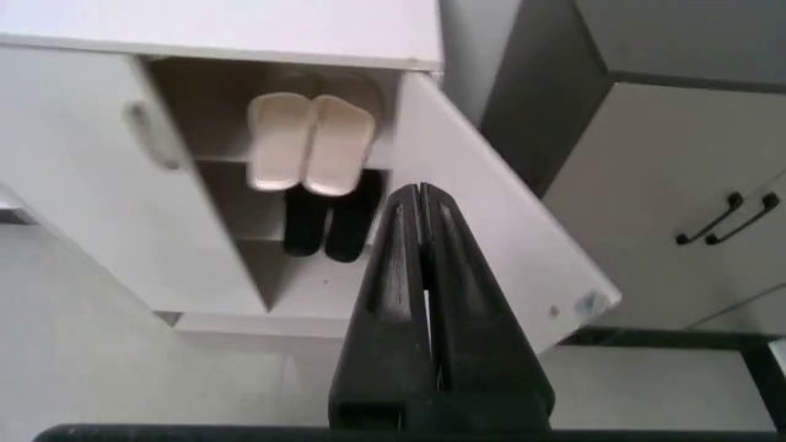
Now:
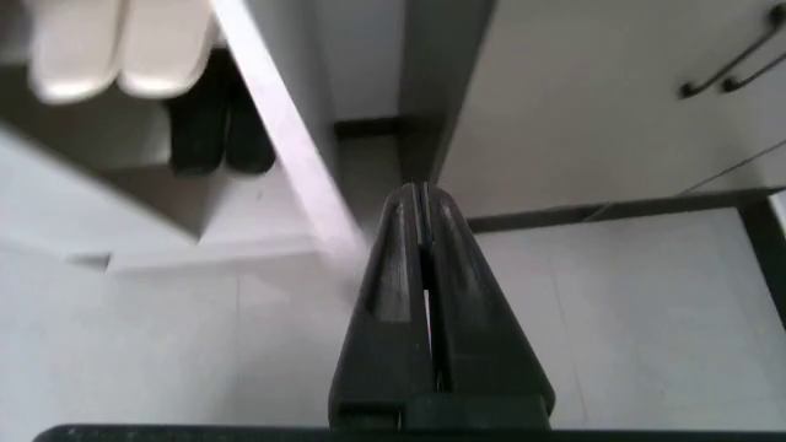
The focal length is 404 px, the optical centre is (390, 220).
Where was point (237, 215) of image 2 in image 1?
[303, 295]
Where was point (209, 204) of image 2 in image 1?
[281, 282]
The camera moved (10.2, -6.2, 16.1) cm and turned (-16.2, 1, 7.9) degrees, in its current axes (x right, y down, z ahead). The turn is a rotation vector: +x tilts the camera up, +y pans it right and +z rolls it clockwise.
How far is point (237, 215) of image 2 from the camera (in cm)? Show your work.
Match in image 1: (303, 295)
Lens distortion: small
With the camera's turn undone = (303, 295) rotated by (16.2, -1, -7.9) degrees = (300, 192)
Shift in x = 300 - 237 = 63 px
Pixels from centre = 300 - 390 = -90 px
Depth = (focal length * move right - pixels from centre * move ahead) / shift = (404 * 10.2 - (-90) * 16.1) / 63 = (4120.8 - (-1449)) / 63 = 5569.8 / 63 = 88.4 cm
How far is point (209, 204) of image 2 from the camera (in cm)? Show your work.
Match in image 1: (281, 282)
Lens distortion: small
With the camera's turn undone = (281, 282) rotated by (16.2, -1, -7.9) degrees = (276, 182)
Shift in x = 276 - 209 = 67 px
Pixels from centre = 276 - 390 = -114 px
Depth = (focal length * move right - pixels from centre * move ahead) / shift = (404 * 10.2 - (-114) * 16.1) / 67 = (4120.8 - (-1835.4)) / 67 = 5956.2 / 67 = 88.9 cm
